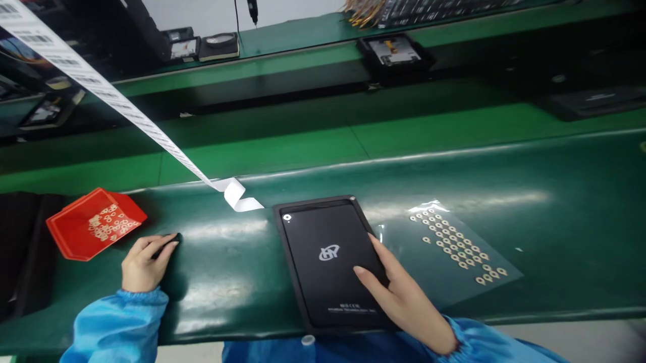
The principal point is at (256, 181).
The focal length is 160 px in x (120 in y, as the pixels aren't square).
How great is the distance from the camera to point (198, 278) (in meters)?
0.29

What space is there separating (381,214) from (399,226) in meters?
0.04

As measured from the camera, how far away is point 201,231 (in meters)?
0.33

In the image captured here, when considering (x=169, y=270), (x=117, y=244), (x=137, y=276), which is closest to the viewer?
(x=137, y=276)

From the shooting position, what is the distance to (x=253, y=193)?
344 mm

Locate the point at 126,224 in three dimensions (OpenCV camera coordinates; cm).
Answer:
(-28.5, 12.5, 34.9)

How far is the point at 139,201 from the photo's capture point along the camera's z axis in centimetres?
37.5

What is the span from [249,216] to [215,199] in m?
0.09

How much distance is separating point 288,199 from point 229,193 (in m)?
0.12

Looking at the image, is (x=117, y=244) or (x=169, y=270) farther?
(x=117, y=244)

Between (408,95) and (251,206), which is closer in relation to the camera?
(251,206)

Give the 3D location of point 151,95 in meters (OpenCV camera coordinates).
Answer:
(-0.404, -0.437, 0.607)

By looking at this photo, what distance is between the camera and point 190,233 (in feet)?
1.07

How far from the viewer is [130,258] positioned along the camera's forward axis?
10.42 inches

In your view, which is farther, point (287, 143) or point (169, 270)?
point (287, 143)

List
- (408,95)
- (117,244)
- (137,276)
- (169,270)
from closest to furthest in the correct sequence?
(137,276)
(169,270)
(117,244)
(408,95)

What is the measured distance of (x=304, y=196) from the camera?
1.079 feet

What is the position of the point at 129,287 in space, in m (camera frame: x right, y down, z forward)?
(-0.202, 0.222, 0.252)

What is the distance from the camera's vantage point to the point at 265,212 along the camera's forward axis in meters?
0.33

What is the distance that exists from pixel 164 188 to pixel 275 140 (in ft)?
1.04

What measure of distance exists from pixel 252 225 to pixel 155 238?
0.608ft

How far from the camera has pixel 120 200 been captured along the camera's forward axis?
1.068 feet

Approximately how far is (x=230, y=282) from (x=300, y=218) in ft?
0.63
